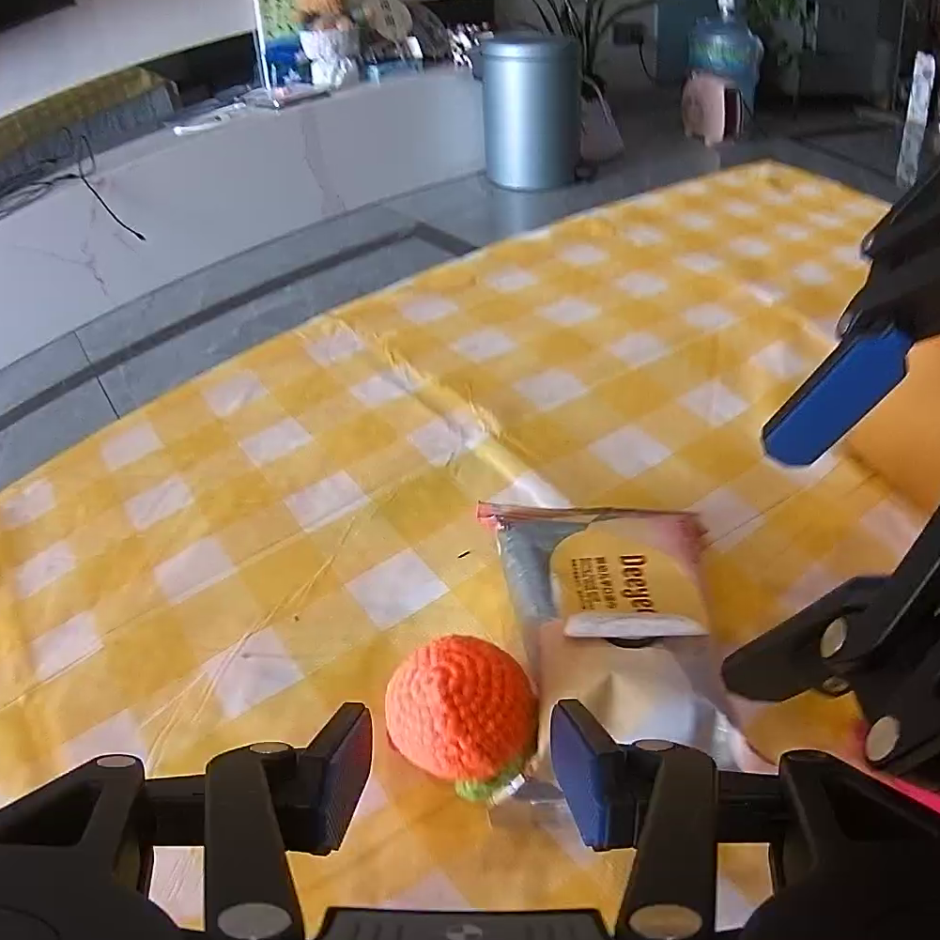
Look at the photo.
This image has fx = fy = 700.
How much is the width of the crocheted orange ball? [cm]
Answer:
4.4 centimeters
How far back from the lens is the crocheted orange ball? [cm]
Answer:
17.9 centimeters
